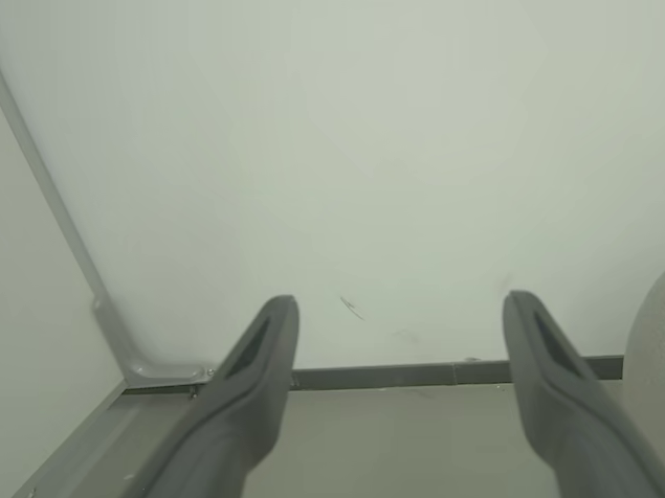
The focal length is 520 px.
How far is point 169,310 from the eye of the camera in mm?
1039

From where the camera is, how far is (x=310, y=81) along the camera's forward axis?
2.571ft

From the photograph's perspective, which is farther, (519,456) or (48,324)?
(48,324)

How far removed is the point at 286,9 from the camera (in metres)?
0.75

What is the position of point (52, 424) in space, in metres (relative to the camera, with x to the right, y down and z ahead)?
(-0.493, 0.309, 0.906)

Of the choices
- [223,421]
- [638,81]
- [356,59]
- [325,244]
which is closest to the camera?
[223,421]

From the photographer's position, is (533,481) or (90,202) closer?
(533,481)

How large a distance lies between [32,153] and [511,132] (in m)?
0.82

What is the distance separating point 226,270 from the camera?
963 millimetres

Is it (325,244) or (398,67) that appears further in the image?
(325,244)

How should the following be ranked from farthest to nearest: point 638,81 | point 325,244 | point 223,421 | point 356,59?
point 325,244, point 356,59, point 638,81, point 223,421

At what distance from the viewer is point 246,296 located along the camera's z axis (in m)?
0.97

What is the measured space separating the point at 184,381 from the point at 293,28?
0.68 metres

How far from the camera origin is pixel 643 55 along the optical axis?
635mm

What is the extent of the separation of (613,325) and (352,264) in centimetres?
44.3

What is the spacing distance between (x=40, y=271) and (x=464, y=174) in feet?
2.49

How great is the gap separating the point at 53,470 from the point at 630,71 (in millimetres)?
1079

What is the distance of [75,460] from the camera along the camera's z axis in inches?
36.50

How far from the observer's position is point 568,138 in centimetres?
70.3

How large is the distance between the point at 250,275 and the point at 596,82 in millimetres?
620

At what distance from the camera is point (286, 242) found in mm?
903

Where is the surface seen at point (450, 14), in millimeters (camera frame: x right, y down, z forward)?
(153, -296, 690)

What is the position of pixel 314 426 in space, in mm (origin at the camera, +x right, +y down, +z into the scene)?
(-32, 329, 926)
